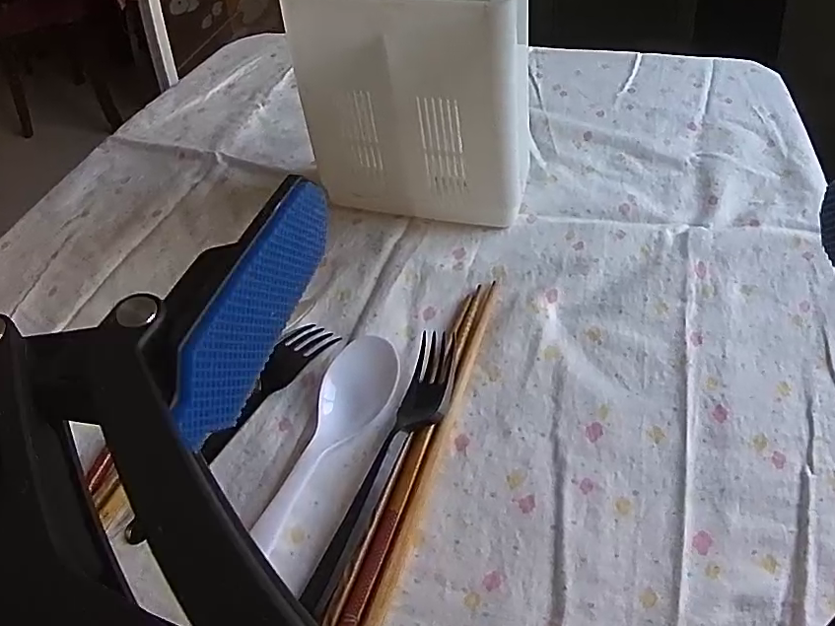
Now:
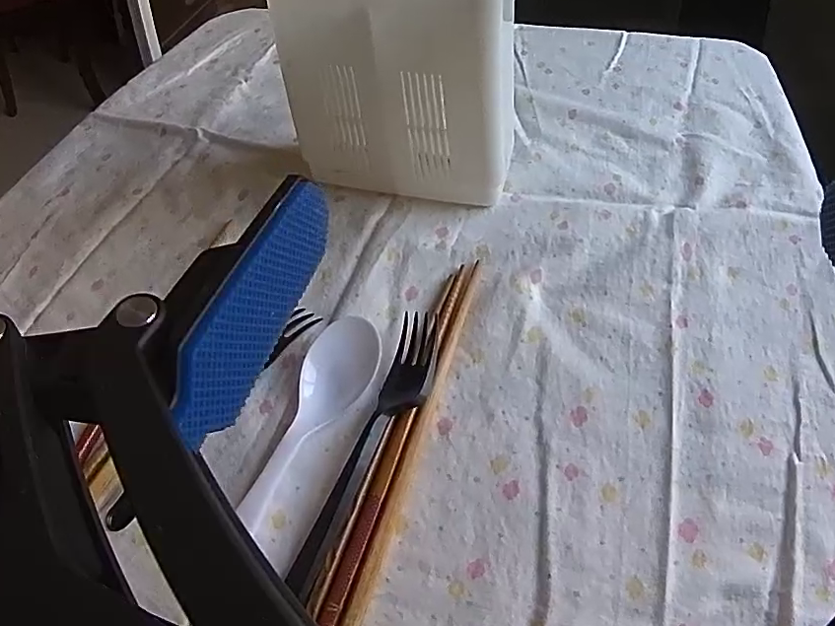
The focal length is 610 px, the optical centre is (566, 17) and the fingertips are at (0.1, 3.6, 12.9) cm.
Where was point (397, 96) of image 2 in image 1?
[413, 120]
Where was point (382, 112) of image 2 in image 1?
[398, 137]
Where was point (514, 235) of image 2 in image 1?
[530, 255]
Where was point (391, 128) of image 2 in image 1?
[408, 152]
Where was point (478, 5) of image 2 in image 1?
[493, 31]
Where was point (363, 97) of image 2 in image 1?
[379, 121]
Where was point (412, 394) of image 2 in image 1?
[430, 412]
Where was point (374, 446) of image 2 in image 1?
[392, 463]
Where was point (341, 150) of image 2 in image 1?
[359, 173]
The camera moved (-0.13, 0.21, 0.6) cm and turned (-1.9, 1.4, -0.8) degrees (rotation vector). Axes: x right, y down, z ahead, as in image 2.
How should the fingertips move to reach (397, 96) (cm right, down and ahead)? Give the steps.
Match in image 1: (413, 120)
Lens distortion: small
Without the rotation = (413, 120) rotated by (1.9, -1.4, 0.8) degrees = (397, 98)
Parallax in y = 98 - 96 = 2 px, too small to triangulate
Depth by eye ≈ 33.0 cm
Right of the camera ≈ -9.4 cm
Down from the camera ≈ 4.4 cm
Offset = (right, down, depth) - fingertips = (-9.4, 4.4, 33.0) - (0.1, 3.6, 12.9) = (-9.5, 0.8, 20.1) cm
Between the fingers? no
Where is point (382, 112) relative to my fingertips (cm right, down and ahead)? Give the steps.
Match in image 1: (398, 137)
Lens distortion: small
Without the rotation = (398, 137) rotated by (1.9, -1.4, 0.8) degrees = (381, 114)
Parallax in y = 114 - 112 = 2 px, too small to triangulate
Depth by eye ≈ 33.7 cm
Right of the camera ≈ -10.6 cm
Down from the camera ≈ 5.5 cm
Offset = (right, down, depth) - fingertips = (-10.6, 5.5, 33.7) - (0.1, 3.6, 12.9) = (-10.7, 1.9, 20.8) cm
Between the fingers? no
